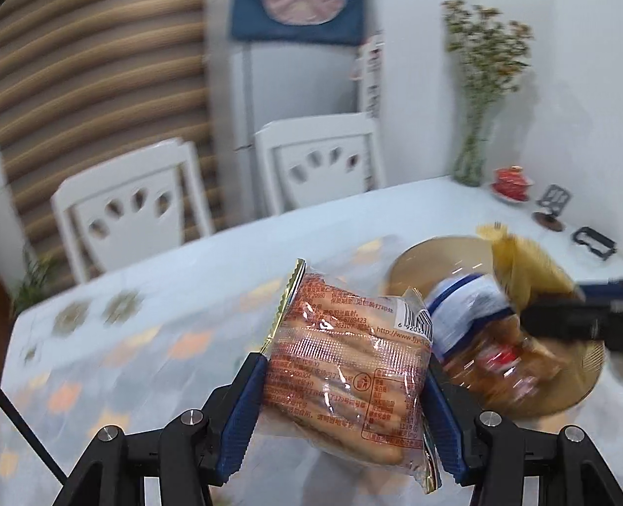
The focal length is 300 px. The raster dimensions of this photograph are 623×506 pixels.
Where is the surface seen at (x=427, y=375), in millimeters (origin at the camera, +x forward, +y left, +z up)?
(94, -40, -42)

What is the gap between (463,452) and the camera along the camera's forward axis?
2.26 inches

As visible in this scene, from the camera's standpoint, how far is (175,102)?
1.348 meters

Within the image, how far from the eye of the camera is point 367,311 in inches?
4.56

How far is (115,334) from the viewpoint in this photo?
356mm

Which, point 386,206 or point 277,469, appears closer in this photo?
point 277,469

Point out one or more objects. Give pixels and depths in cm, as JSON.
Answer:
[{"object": "blue-and-white bag", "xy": [466, 310], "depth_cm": 22.2}, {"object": "table", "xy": [254, 246], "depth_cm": 52.5}, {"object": "orange pack", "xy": [348, 369], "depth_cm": 10.1}]

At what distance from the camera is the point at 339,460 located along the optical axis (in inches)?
8.43

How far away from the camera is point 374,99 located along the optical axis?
0.881 meters

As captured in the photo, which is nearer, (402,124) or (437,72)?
(437,72)

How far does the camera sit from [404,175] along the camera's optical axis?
89.4cm

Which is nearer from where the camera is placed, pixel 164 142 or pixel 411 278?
pixel 411 278

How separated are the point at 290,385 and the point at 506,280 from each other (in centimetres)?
10.7

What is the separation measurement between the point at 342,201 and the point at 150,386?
0.528m

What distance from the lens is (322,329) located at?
115mm

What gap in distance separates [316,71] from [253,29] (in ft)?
1.003

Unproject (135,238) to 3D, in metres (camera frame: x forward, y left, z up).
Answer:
(0.630, 0.416, 0.042)

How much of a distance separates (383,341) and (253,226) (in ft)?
1.664
